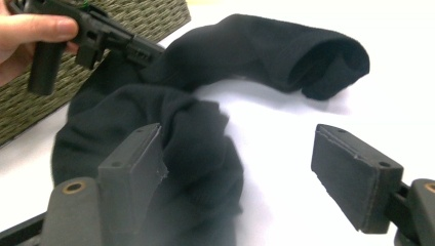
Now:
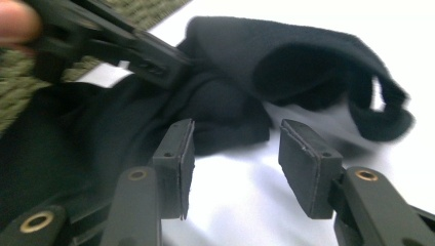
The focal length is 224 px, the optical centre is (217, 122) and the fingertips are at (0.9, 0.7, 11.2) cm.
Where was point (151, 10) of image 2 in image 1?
[164, 27]
